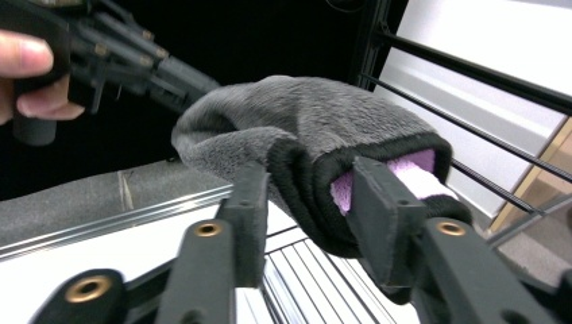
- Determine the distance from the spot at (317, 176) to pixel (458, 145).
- About 1.46 m.
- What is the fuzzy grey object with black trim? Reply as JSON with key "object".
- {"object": "fabric item"}
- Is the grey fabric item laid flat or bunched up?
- Bunched up
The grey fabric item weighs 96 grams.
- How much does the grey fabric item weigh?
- 96 grams
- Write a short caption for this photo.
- A gripper holds a fuzzy grey fabric item above a wire rack while a hand works a second tool nearby.
